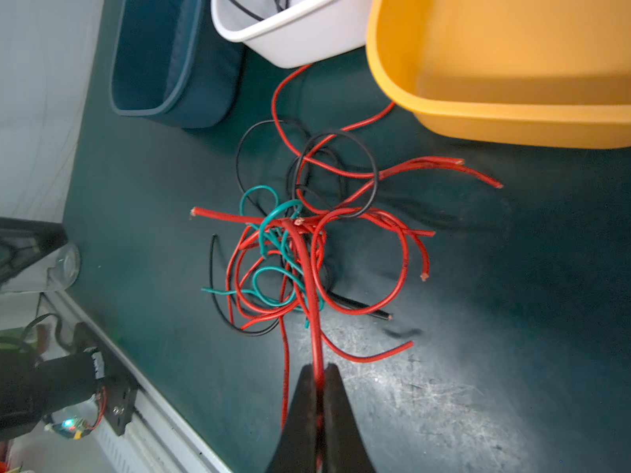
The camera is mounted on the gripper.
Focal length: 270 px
Q1. depth of point (578, 183)
A1. Approximately 14.2 cm.

Q2. What's the as-the-crow-flies distance from point (517, 364) to point (6, 144)?
A2. Approximately 79.5 cm.

Q3. camera to point (6, 144) distance pls
A3. Approximately 48.8 cm.

Q4. How far does point (413, 249) lie from the point of view of this shot?
A4. Approximately 18.5 cm.

Q5. For point (112, 367) and point (517, 364), whose distance to the camera is larger?
A5. Point (112, 367).

Q6. In terms of distance to the camera, which is greater: point (188, 37) or point (557, 409)?
A6. Point (188, 37).

Q7. Between point (557, 409) and point (112, 367), how far is it?
A7. Approximately 48.0 cm.

